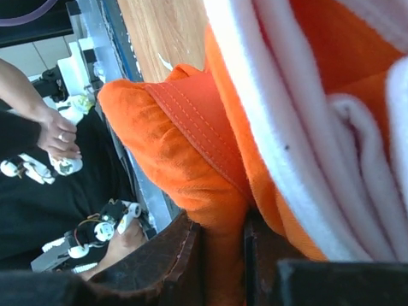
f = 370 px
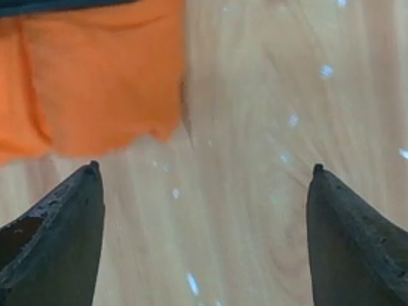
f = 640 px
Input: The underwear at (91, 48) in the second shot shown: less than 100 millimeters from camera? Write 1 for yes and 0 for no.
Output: 0
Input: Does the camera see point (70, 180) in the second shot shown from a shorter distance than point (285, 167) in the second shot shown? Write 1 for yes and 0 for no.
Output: 1
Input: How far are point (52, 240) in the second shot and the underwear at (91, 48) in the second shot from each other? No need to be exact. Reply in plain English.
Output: Looks like 121 millimeters.
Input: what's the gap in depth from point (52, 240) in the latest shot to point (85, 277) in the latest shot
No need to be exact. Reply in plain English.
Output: Close to 25 millimeters.
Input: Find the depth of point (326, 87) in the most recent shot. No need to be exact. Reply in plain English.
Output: It's about 222 millimeters away.
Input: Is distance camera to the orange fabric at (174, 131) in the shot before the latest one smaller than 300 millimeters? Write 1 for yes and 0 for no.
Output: 1
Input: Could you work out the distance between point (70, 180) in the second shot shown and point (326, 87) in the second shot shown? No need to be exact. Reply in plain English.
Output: approx 118 millimeters
